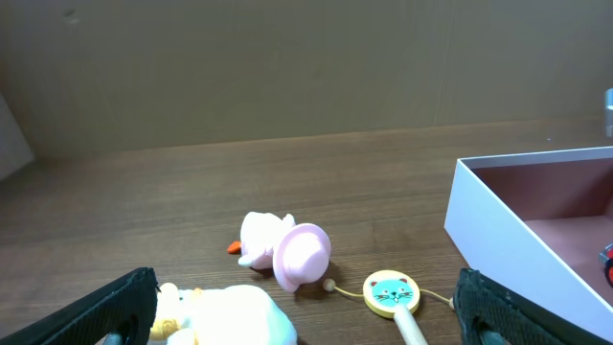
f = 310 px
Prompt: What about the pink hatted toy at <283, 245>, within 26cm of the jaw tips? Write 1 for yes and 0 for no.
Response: 1

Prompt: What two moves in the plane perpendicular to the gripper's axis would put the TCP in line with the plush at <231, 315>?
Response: left 5.1cm, down 10.7cm

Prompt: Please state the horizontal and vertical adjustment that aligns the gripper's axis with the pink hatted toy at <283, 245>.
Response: left 2.1cm, down 11.0cm

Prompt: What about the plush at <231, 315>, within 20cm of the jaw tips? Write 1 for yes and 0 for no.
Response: 1

